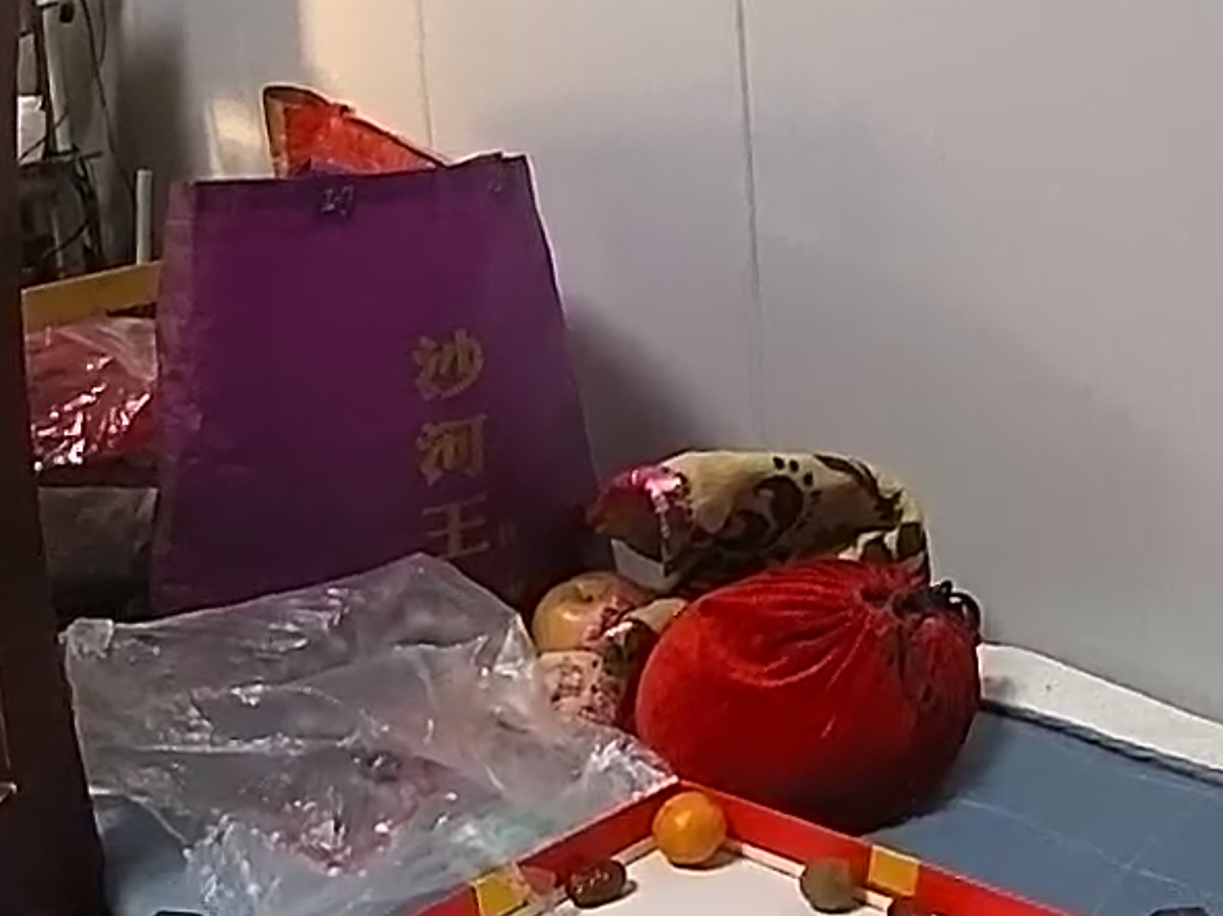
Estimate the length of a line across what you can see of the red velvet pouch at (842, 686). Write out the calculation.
Real span ~ 16.3 cm
Edges: (666, 630), (966, 727)
Span in the image = sqrt((966 - 666)**2 + (727 - 630)**2) = 315 px
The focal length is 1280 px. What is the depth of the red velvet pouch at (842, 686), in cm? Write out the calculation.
Distance = focal length * real span / span in the image = 1280 * 16.3 / 315 = 66.2 cm
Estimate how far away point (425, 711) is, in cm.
61.6
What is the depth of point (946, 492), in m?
0.78
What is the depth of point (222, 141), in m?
1.40
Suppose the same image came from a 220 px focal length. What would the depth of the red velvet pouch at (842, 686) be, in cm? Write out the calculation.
Distance = focal length * real span / span in the image = 220 * 16.3 / 315 = 11.4 cm
